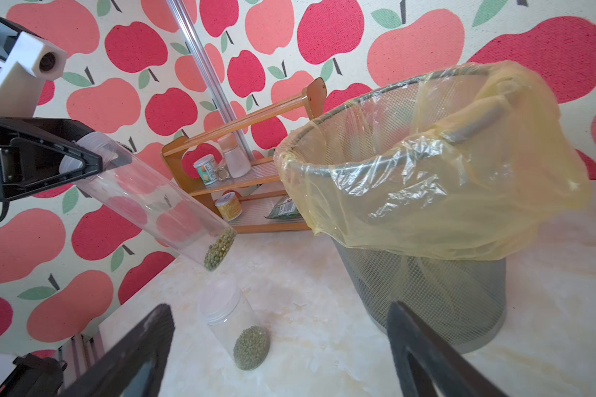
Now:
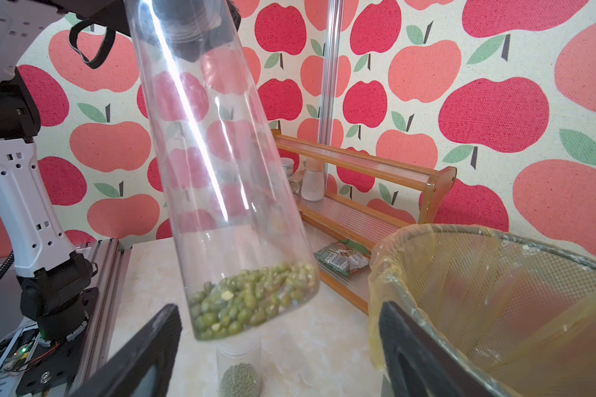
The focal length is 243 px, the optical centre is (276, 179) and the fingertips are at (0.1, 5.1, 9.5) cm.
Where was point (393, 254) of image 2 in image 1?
[286, 149]
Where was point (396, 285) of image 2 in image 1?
[294, 163]
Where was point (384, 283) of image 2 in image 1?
[285, 167]
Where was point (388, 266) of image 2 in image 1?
[283, 156]
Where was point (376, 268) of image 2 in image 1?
[278, 164]
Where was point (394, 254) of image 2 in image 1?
[287, 149]
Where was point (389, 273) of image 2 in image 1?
[286, 159]
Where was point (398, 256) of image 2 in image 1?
[293, 150]
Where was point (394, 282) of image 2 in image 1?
[290, 162]
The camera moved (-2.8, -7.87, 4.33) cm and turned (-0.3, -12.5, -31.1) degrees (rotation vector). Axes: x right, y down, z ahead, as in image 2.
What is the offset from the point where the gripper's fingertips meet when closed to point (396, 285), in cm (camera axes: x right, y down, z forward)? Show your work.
Match in image 1: (294, 163)
Lens distortion: small, but non-square pixels can throw off triangulation
Depth ~ 21.3 cm
Right of the camera ~ 10.5 cm
Down from the camera ~ 8.7 cm
Offset = (right, down, depth) - fingertips = (10.5, 8.7, 21.3) - (0.1, 5.1, 9.5) = (10.4, 3.6, 11.8) cm
Between the fingers? no
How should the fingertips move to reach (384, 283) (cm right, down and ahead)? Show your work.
Match in image 1: (285, 167)
Lens distortion: small, but non-square pixels can throw off triangulation
Depth ~ 22.4 cm
Right of the camera ~ 9.9 cm
Down from the camera ~ 8.9 cm
Offset = (right, down, depth) - fingertips = (9.9, 8.9, 22.4) - (0.1, 5.1, 9.5) = (9.8, 3.8, 12.9) cm
Between the fingers? no
